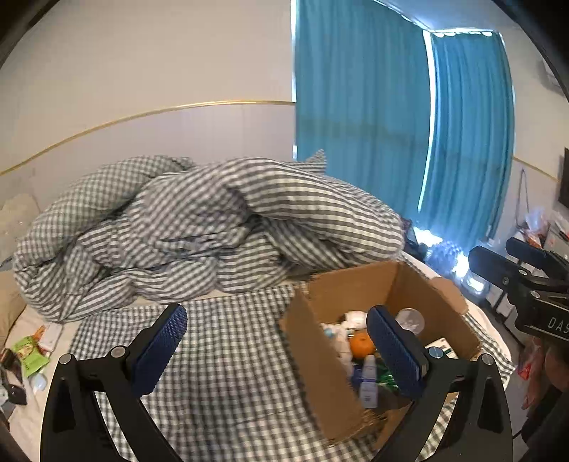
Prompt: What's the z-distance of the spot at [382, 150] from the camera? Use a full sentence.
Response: The spot at [382, 150] has a depth from the camera of 162.0 cm.

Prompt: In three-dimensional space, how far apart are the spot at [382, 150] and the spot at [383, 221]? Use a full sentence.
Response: Measured point to point, the spot at [382, 150] and the spot at [383, 221] are 153.3 cm apart.

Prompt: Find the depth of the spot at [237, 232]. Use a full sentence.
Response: The camera depth at the spot at [237, 232] is 52.5 cm.

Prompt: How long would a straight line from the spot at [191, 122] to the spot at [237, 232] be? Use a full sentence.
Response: The spot at [237, 232] lies at a distance from the spot at [191, 122] of about 96.9 cm.

